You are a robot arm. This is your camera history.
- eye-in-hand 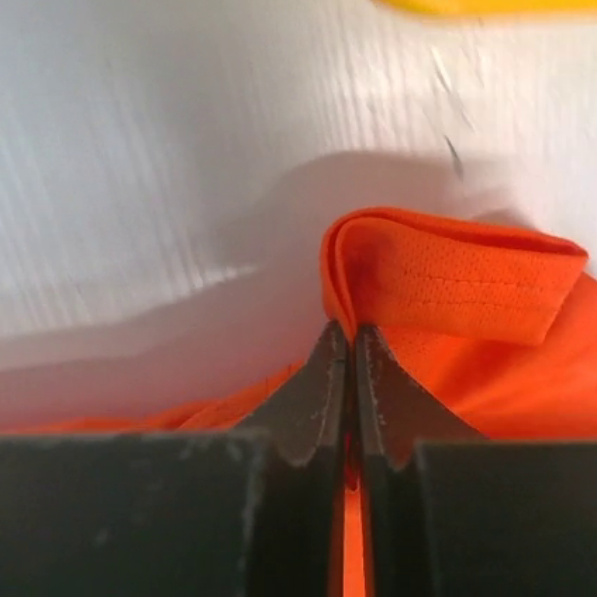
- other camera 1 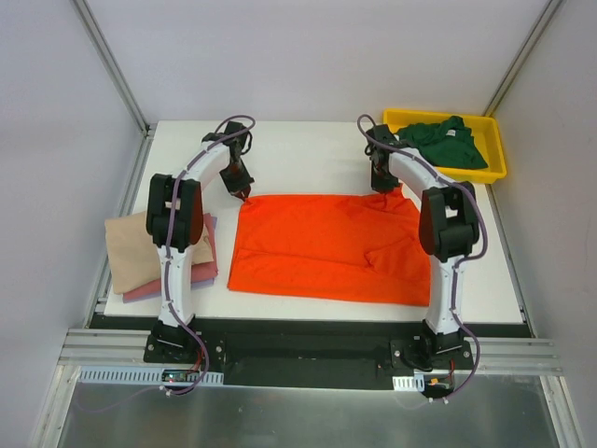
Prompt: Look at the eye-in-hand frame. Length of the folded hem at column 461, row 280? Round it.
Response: The physical length of the folded hem at column 461, row 280 comes to roughly 8 cm.

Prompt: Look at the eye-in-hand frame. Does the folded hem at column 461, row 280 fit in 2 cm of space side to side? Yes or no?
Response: no

